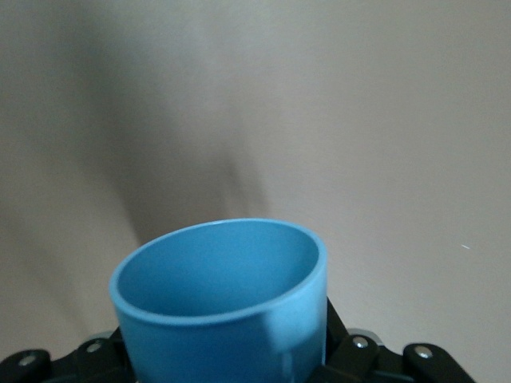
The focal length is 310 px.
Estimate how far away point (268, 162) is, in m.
0.236
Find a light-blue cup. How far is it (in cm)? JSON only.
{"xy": [219, 301], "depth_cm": 15.6}
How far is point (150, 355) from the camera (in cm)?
9.1
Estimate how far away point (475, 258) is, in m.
0.264
